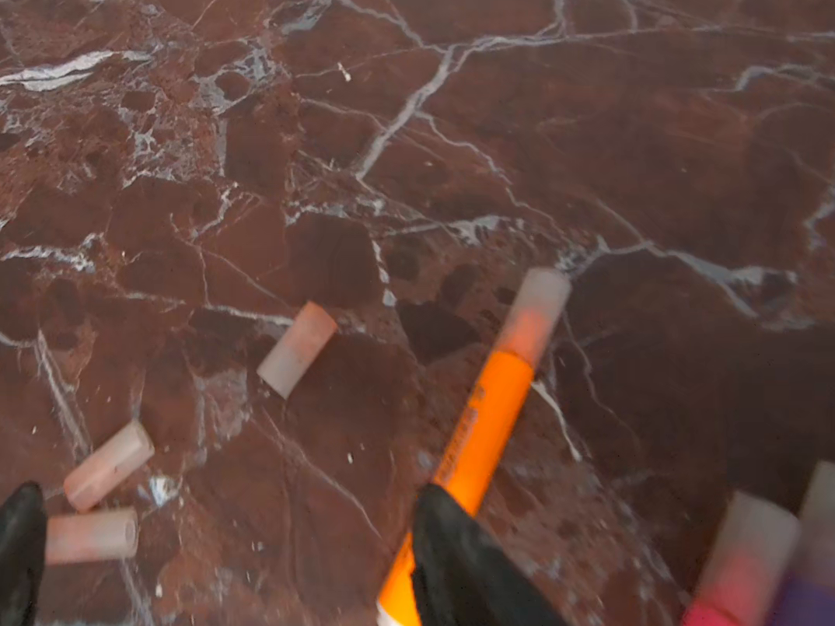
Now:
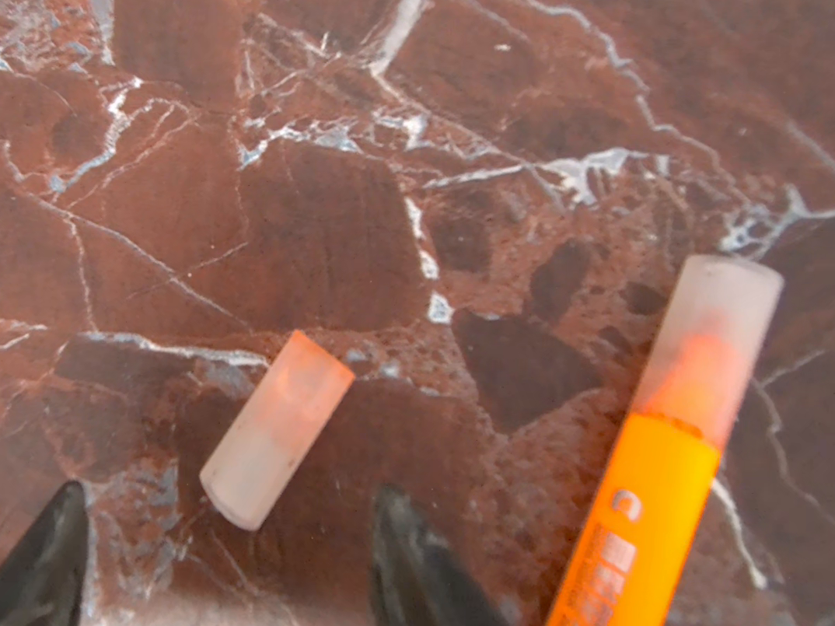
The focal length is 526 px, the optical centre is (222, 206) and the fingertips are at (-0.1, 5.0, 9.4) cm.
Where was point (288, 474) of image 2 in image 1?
[301, 371]
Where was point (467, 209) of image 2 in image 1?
[406, 247]
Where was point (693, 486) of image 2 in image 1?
[515, 382]
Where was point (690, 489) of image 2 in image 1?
[513, 384]
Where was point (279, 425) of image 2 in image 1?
[296, 344]
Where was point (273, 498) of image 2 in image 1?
[292, 383]
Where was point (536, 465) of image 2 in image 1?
[441, 382]
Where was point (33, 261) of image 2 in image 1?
[181, 270]
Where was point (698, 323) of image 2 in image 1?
[525, 303]
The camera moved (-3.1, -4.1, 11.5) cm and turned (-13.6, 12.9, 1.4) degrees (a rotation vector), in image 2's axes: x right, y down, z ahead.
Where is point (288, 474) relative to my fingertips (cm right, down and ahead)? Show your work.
Same point in image 1: (301, 371)
Lens distortion: small
With the camera's turn undone = (301, 371) rotated by (13.6, -12.9, -1.4) degrees = (183, 239)
Disparity in y = 239 - 474 = -235 px
Pixels from centre = 239 - 206 = 33 px
Depth = (focal length * move down - pixels from centre * move ahead) / disparity = (526 * (-4.1) - 33 * 11.5) / (-235) = (-2156.6 - 379.5) / (-235) = -2536.1 / (-235) = 10.8 cm
Right of the camera ≈ 1.4 cm
Down from the camera ≈ 5.1 cm
Offset = (right, down, depth) - fingertips = (1.4, 5.1, 10.8) - (-0.1, 5.0, 9.4) = (1.5, 0.1, 1.4) cm
Between the fingers? maybe
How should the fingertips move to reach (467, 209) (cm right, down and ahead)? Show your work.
Same point in image 1: (406, 247)
Lens distortion: small
With the camera's turn undone = (406, 247) rotated by (13.6, -12.9, -1.4) degrees = (281, 119)
Disparity in x = 281 - 467 = -186 px
Pixels from centre = 281 - 222 = 59 px
Depth = (focal length * move right - pixels from centre * move ahead) / disparity = (526 * (-3.1) - 59 * 11.5) / (-186) = (-1630.6 - 678.5) / (-186) = -2309.1 / (-186) = 12.4 cm
Right of the camera = (x - centre x) * depth / focal length = (467 - 222) * 12.4 / 526 = 5.8 cm
Down from the camera = (y - centre y) * depth / focal length = (209 - 206) * 12.4 / 526 = 0.1 cm
Offset = (right, down, depth) - fingertips = (5.8, 0.1, 12.4) - (-0.1, 5.0, 9.4) = (5.9, -4.9, 3.0) cm
Between the fingers? no
